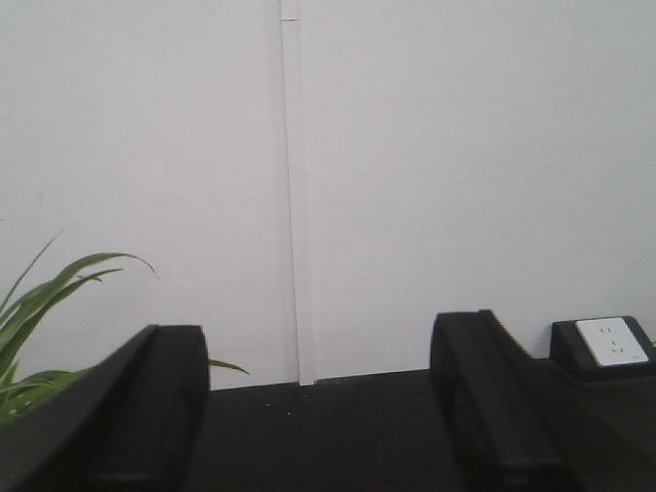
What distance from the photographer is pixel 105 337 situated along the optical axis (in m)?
0.80

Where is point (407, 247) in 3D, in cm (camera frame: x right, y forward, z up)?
(15.1, 83.0, -3.8)

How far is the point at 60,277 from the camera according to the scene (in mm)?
549

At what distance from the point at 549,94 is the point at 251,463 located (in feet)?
2.31

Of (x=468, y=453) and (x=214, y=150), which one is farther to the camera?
(x=214, y=150)

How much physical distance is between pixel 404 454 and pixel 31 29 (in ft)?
2.51

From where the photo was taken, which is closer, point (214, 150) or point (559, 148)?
point (214, 150)

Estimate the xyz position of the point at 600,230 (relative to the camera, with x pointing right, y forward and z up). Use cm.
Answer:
(48.7, 86.6, -0.9)

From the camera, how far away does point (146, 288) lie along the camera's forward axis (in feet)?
2.60

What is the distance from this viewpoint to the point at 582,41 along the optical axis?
0.79m

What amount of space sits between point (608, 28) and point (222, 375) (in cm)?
83.2

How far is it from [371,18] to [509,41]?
0.719ft

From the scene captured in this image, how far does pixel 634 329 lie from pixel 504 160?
0.38 metres

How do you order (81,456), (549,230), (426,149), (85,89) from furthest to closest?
(549,230) > (426,149) > (85,89) > (81,456)

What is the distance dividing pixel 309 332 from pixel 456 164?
366mm

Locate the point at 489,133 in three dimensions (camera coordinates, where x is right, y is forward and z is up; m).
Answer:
(0.276, 0.802, 0.145)

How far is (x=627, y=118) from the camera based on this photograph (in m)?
0.83

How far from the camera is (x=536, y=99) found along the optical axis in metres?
0.80

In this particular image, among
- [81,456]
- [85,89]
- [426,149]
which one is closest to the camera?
[81,456]

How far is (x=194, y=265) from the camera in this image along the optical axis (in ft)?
2.60

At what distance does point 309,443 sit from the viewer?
0.70 metres

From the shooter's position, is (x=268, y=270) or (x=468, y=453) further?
(x=268, y=270)

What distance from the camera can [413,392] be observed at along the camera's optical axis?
0.82 metres
